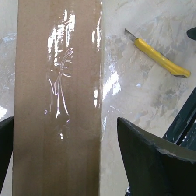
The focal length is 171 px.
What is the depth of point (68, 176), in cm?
11.4
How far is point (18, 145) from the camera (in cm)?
11.1
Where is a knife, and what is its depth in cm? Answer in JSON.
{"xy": [158, 58], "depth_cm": 33.4}
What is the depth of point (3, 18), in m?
0.287
